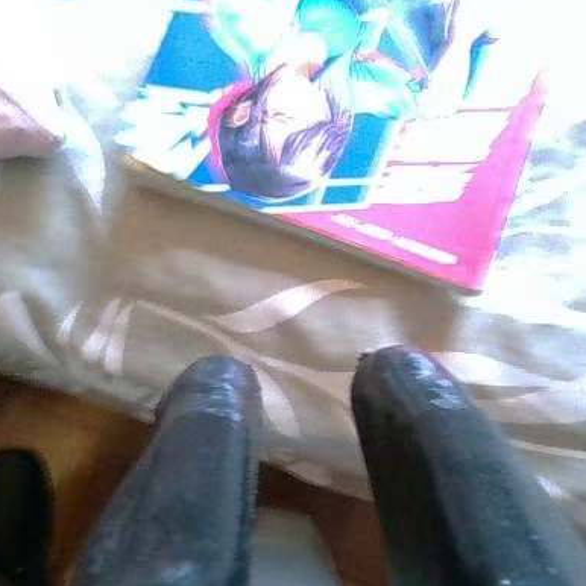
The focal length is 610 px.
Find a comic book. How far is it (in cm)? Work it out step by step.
Location: (359, 117)
Edges: (161, 44), (527, 151)
Size in pixels = sqrt((527 - 161)^2 + (151 - 44)^2) = 381 px
Real size ≈ 16.3 cm
Depth = focal length * real size / size in pixels = 610 * 16.3 / 381 = 26.1 cm
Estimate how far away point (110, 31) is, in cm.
25.2
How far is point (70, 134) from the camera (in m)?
0.262
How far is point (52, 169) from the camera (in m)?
0.266
